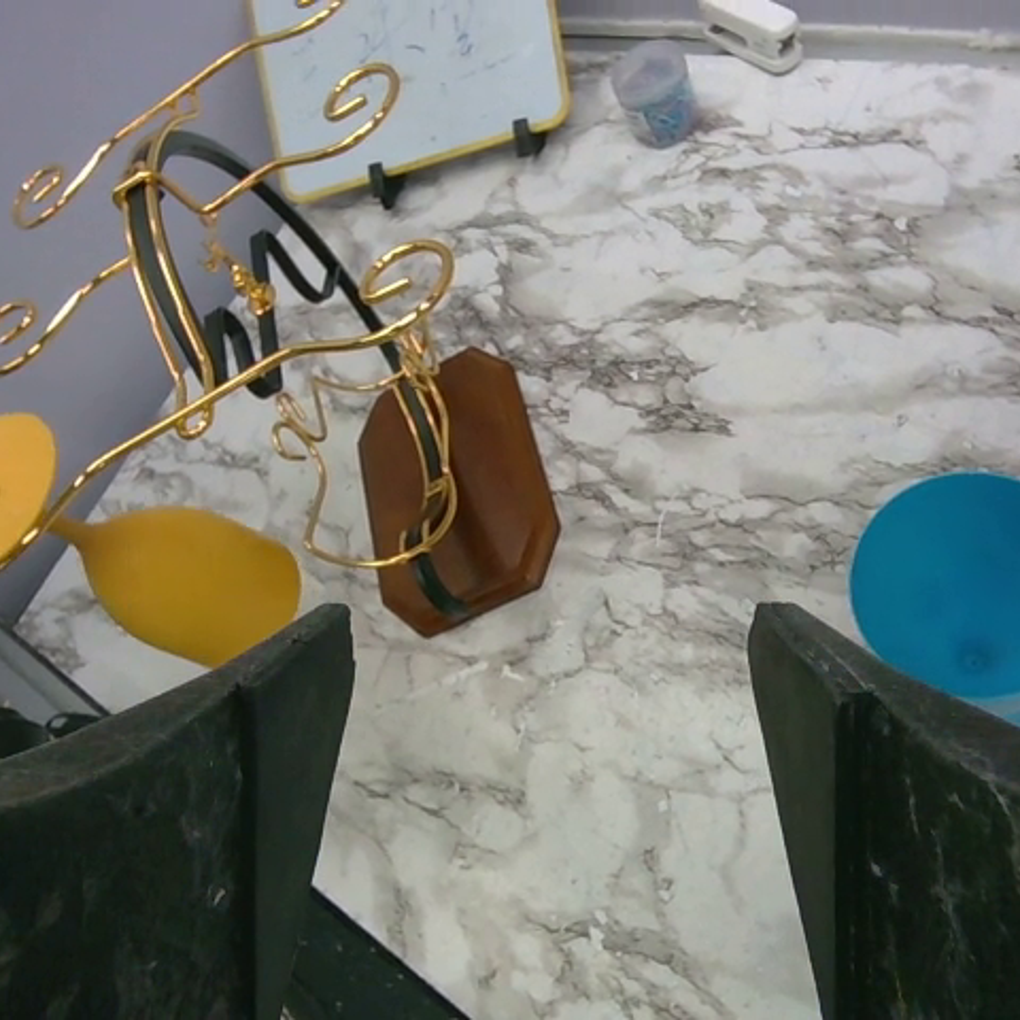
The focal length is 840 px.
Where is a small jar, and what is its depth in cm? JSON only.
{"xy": [651, 79], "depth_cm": 64.4}
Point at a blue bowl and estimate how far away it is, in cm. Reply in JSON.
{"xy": [976, 579], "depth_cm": 32.6}
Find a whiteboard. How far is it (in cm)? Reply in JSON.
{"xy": [481, 64], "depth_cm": 71.2}
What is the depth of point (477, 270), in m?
0.697
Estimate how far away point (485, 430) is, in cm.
60.2
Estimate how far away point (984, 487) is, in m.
0.306
